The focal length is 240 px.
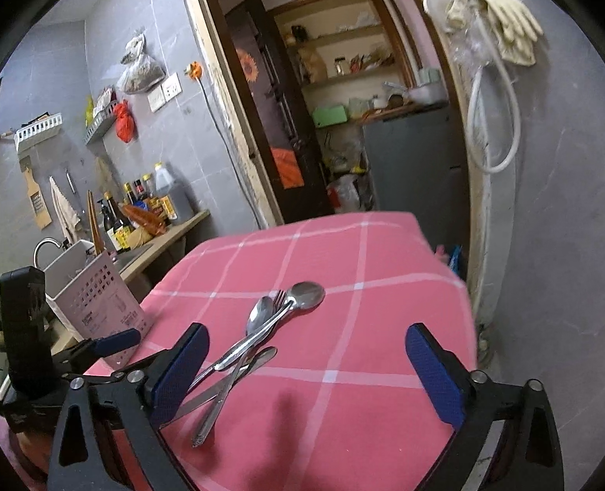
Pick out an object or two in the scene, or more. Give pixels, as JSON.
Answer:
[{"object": "sink", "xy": [129, 256]}]

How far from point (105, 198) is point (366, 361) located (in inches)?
41.03

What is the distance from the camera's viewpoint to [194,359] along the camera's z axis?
87 millimetres

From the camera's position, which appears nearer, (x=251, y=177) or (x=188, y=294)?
(x=188, y=294)

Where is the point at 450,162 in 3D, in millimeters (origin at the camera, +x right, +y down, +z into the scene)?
(638, -370, 854)

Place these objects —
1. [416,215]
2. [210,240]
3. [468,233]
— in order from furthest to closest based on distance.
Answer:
[416,215]
[468,233]
[210,240]

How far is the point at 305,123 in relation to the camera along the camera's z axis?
146.0 cm

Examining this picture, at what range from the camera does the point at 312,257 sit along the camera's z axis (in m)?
0.30

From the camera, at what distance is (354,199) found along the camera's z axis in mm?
1576

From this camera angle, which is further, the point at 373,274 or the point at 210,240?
the point at 210,240

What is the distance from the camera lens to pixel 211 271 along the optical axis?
1.196 ft

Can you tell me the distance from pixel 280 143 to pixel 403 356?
1.50m

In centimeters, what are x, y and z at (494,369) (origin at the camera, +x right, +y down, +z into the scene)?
(74.2, 46.6, 61.0)

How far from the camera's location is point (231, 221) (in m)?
0.86

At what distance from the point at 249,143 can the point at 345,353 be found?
72.2 cm

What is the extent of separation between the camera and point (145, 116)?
70.2 cm

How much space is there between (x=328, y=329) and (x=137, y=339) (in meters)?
0.20

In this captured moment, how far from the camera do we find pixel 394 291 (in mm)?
202
